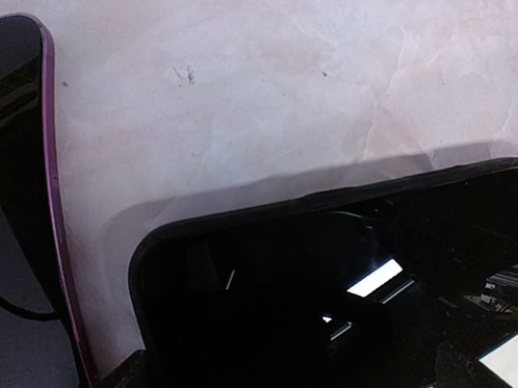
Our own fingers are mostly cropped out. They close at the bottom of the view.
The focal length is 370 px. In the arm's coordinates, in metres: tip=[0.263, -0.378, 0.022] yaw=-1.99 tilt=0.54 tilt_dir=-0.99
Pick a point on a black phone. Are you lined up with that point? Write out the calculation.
Black phone: at (294, 317)
Spot straight below the gripper: (291, 361)
Error right in the picture ~ 0.001 m
Error up in the picture ~ 0.015 m
Picture right, in the arm's axes = (cos(yaw), sin(yaw)) = (cos(-1.99), sin(-1.99)) = (-0.407, -0.913)
Picture up, in the arm's axes = (-sin(yaw), cos(yaw)) = (0.913, -0.407)
Move = error right * picture right + error up * picture up = 0.001 * (-0.407, -0.913) + 0.015 * (0.913, -0.407) = (0.013, -0.007) m
Goal = tip + move = (0.263, -0.378) + (0.013, -0.007) = (0.276, -0.385) m
Length of the move = sqrt(0.013**2 + (-0.007)**2) = 0.015 m
Lined up (within 0.02 m)? 0.015 < 0.02, so yes
